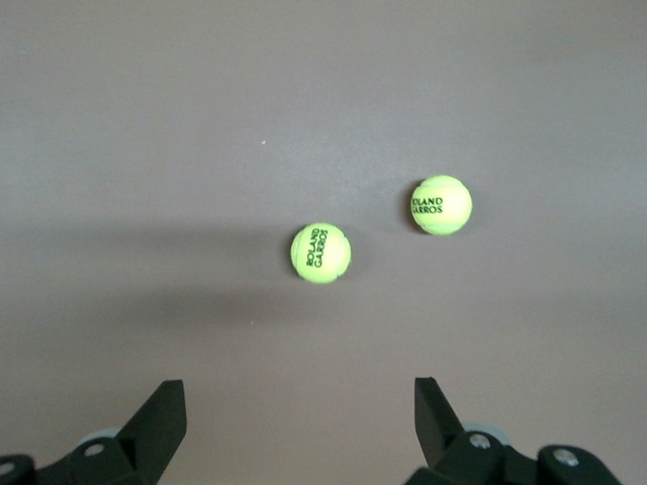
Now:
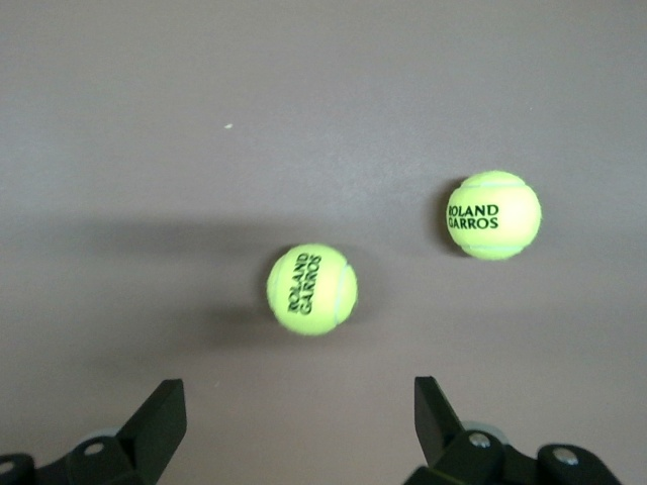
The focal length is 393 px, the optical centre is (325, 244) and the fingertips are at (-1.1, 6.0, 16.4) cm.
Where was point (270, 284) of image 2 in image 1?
[293, 249]
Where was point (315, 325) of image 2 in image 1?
[323, 276]
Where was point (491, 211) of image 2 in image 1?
[438, 202]
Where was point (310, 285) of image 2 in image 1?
[321, 248]
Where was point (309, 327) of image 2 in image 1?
[319, 277]
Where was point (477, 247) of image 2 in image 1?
[430, 225]
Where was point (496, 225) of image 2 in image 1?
[441, 211]
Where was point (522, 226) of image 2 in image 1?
[459, 212]
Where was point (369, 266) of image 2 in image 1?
[358, 239]
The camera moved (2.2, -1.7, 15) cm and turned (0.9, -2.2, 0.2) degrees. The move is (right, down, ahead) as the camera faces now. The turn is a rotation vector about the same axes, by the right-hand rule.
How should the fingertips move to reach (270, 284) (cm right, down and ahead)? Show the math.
Same point in image 1: (293, 249)
Lens distortion: small
Corrected for the turn = (293, 249) rotated by (-0.9, 2.2, -0.2) degrees = (308, 255)
Parallax in x = 308 − 270 = 38 px
Pixels from centre = 308 − 325 = -17 px
Depth = (focal length × move right − pixels from centre × move ahead) / parallax = (393 × 2.2 − (-17) × 15) / 38 = (864.6 − (-255)) / 38 = 1119.6 / 38 = 29.5 cm
Right of the camera = (x − centre x) × depth / focal length = (270 − 325) × 29.5 / 393 = -4.1 cm
Down from the camera = (y − centre y) × depth / focal length = (284 − 244) × 29.5 / 393 = 3.0 cm
From the fingertips = (right, down, depth) − fingertips = (-4.1, 3.0, 29.5) − (-1.1, 6.0, 16.4) = (-3.0, -3.0, 13.1) cm
Between the fingers? no
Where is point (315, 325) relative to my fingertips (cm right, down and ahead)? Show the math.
Same point in image 1: (323, 276)
Lens distortion: small
Corrected for the turn = (323, 276) rotated by (-0.9, 2.2, -0.2) degrees = (338, 282)
Parallax in y = 282 − 325 = -43 px
Pixels from centre = 282 − 244 = 38 px
Depth = (focal length × move down − pixels from centre × move ahead) / parallax = (393 × (-1.7) − 38 × 15) / (-43) = (-668.1 − 570) / (-43) = -1238.1 / (-43) = 28.8 cm
Right of the camera = (x − centre x) × depth / focal length = (315 − 325) × 28.8 / 393 = -0.7 cm
Down from the camera = (y − centre y) × depth / focal length = (325 − 244) × 28.8 / 393 = 5.9 cm
From the fingertips = (right, down, depth) − fingertips = (-0.7, 5.9, 28.8) − (-1.1, 6.0, 16.4) = (0.4, -0.1, 12.4) cm
Between the fingers? no
